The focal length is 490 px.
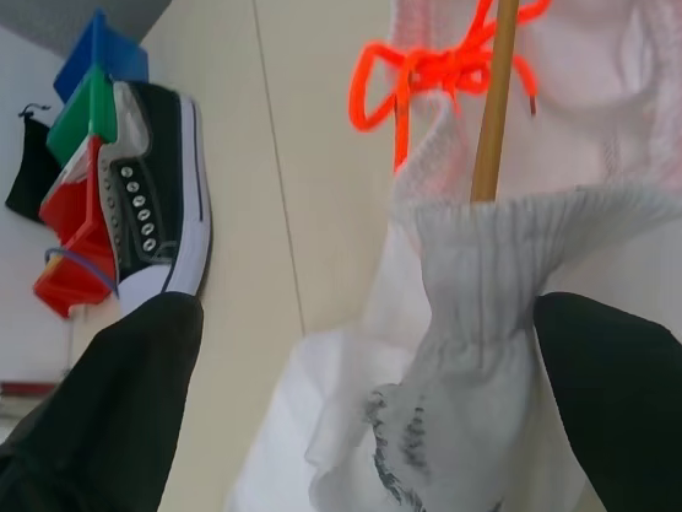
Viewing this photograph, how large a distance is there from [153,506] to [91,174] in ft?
1.55

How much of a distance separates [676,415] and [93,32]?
73.5cm

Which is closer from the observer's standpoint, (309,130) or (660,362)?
(660,362)

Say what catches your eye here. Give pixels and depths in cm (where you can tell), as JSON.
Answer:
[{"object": "wire hanger", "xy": [497, 92]}, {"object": "orange drawstring", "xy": [439, 73], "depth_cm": 15.7}]

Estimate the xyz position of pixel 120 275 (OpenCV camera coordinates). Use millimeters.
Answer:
(-192, 17, 418)

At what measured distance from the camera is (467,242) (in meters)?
0.09

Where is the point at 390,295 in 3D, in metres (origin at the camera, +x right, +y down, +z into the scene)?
(0.024, 0.020, 0.242)

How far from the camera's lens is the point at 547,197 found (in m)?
0.09

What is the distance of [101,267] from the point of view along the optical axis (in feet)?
1.57

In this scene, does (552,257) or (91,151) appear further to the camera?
(91,151)

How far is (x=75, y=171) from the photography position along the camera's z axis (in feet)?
1.72

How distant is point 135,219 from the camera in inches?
16.95

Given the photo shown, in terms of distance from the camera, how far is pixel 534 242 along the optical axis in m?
0.09

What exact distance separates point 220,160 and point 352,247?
0.708 feet

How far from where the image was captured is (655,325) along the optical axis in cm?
7.7

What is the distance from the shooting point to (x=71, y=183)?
0.54 meters

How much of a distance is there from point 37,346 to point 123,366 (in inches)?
24.02
